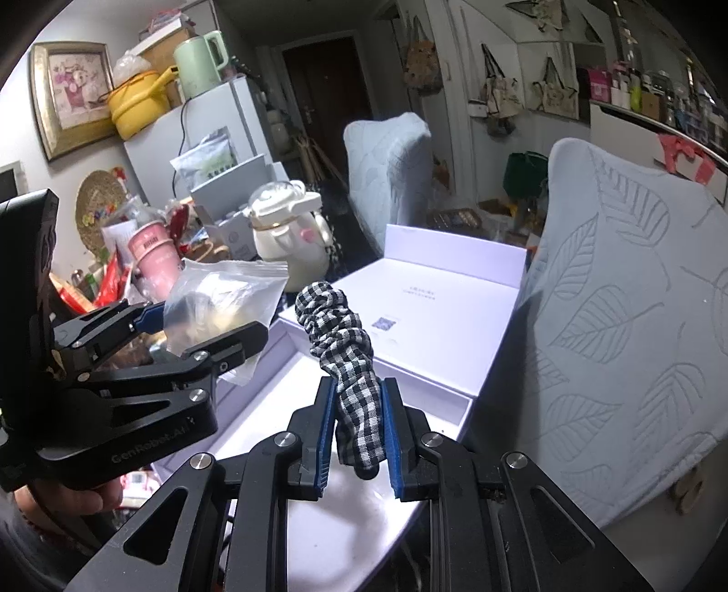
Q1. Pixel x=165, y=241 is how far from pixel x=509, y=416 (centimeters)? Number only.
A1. 65.4

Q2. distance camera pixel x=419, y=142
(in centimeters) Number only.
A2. 33.6

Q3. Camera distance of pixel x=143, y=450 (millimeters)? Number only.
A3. 69

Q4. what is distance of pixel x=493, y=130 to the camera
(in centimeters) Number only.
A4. 138.3

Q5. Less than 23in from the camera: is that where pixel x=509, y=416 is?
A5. yep

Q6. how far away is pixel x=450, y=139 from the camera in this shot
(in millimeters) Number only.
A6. 1554

